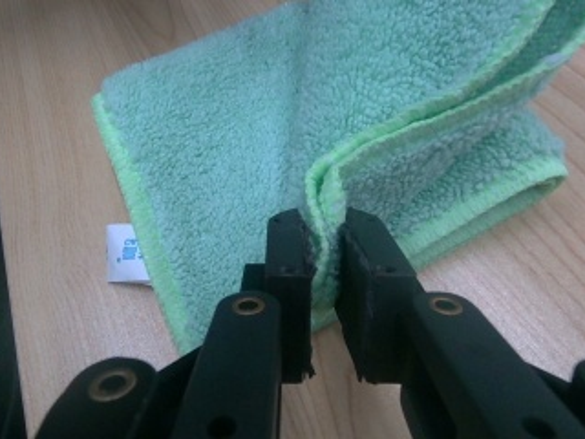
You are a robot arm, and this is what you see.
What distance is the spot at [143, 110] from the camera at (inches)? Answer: 6.3 inches
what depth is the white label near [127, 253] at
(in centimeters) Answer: 13.6 centimeters
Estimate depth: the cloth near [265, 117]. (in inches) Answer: 5.8 inches
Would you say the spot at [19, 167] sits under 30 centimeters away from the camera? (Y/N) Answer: Y
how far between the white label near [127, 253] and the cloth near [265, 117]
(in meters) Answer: 0.070 meters
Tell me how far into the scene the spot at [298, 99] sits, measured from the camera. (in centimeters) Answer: 13.2 centimeters
